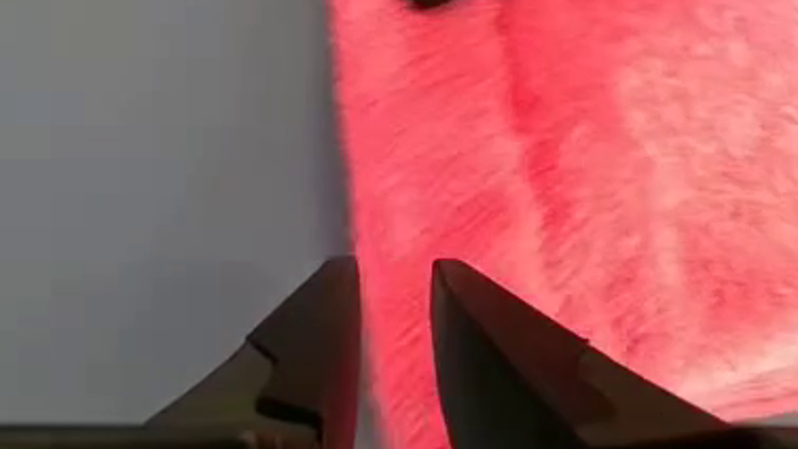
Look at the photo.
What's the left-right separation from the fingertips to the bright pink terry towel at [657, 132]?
Approximately 7.7 centimetres to the right.
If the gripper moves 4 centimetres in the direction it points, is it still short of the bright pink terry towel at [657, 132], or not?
yes
